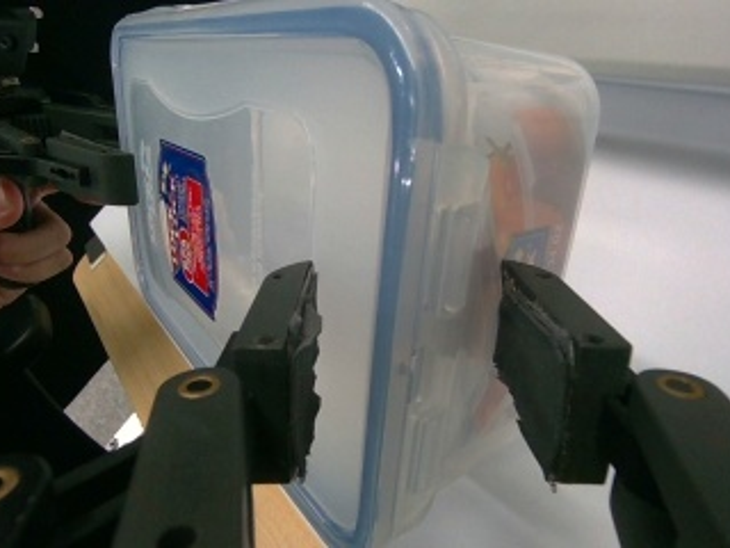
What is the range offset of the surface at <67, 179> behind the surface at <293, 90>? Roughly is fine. Approximately 0.11 m
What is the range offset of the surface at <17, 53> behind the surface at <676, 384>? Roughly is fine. Approximately 0.19 m
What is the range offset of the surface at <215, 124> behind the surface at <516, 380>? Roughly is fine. Approximately 0.07 m
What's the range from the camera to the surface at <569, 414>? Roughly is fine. Approximately 0.07 m
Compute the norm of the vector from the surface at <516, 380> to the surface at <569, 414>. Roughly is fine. Approximately 0.02 m
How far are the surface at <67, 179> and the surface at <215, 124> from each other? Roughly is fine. Approximately 0.09 m
